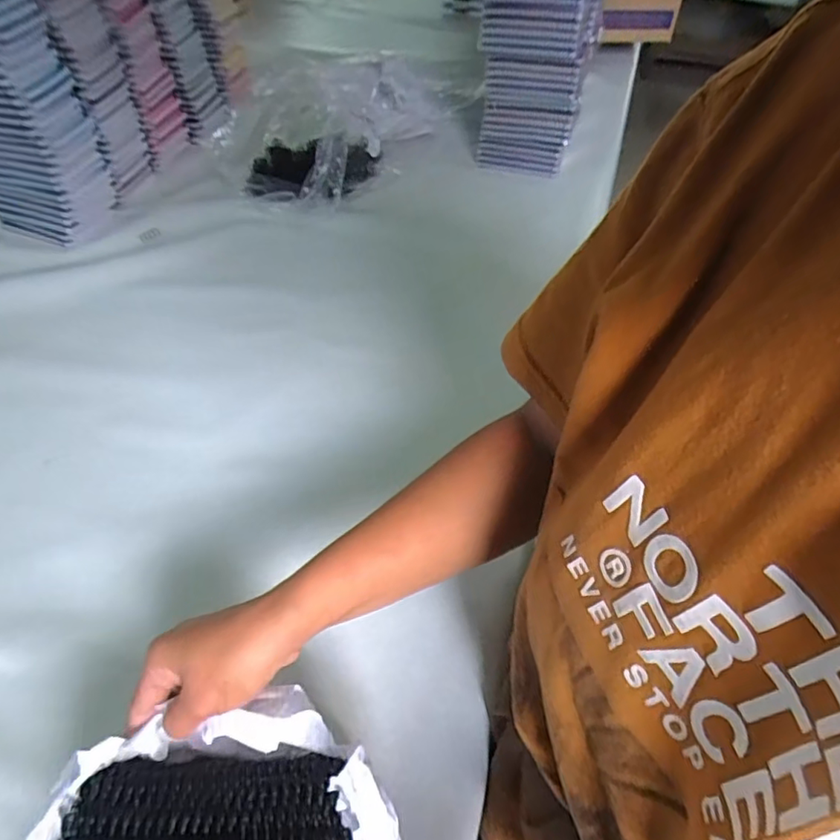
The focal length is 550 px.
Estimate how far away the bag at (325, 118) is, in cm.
85.9
